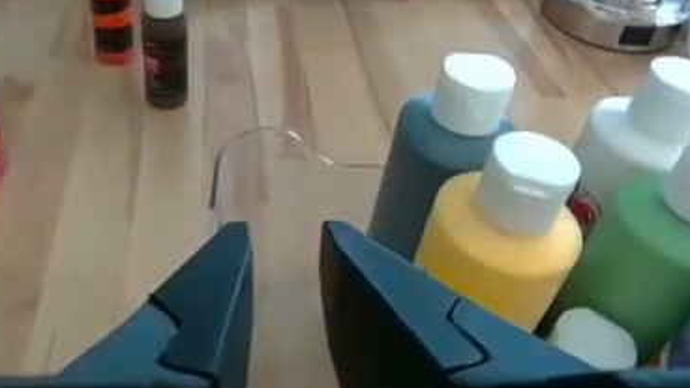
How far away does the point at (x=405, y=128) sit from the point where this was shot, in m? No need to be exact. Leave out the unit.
0.25
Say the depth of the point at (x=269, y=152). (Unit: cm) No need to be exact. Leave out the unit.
44
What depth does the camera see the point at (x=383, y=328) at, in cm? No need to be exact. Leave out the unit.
8
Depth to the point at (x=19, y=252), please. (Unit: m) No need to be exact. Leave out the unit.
0.34
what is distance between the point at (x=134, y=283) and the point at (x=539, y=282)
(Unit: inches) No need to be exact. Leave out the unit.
9
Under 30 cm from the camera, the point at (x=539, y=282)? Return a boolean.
true
